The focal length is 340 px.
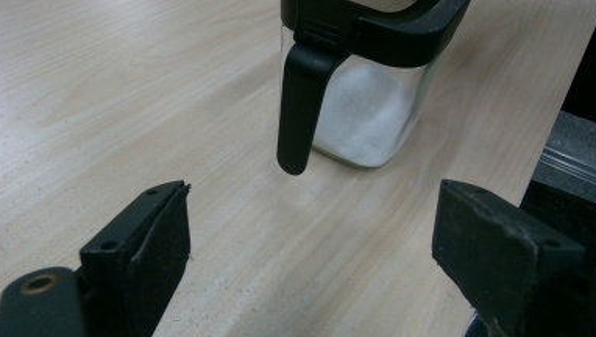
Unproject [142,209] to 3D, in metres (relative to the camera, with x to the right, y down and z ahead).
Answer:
(-0.036, 0.010, 0.077)

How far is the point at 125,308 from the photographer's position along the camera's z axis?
63mm

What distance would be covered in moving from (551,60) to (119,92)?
339 millimetres

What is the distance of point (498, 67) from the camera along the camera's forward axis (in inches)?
10.87

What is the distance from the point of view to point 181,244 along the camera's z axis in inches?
3.57

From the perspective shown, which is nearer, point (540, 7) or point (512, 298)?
point (512, 298)

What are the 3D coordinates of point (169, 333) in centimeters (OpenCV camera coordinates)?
(-5.1, 6.5, 13.0)

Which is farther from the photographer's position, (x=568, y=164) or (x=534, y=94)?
(x=568, y=164)

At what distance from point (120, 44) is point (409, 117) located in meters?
0.225

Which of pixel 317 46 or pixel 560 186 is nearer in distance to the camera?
pixel 317 46

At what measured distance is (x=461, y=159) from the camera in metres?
0.205

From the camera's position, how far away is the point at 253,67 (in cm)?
25.2

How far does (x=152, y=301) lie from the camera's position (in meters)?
0.072

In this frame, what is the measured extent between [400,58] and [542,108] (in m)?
0.174

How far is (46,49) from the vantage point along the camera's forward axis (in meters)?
0.250

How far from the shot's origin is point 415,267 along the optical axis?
0.157 meters

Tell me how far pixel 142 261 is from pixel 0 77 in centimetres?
24.6

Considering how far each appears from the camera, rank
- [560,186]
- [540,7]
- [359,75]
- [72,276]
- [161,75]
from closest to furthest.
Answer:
[72,276]
[359,75]
[161,75]
[540,7]
[560,186]

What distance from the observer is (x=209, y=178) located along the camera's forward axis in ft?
0.596

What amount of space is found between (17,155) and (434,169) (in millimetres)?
235

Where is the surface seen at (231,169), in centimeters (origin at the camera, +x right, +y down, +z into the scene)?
(-3.7, 0.1, 18.7)

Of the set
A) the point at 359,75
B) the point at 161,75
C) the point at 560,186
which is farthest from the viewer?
the point at 560,186

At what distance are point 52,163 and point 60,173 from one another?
0.011 meters
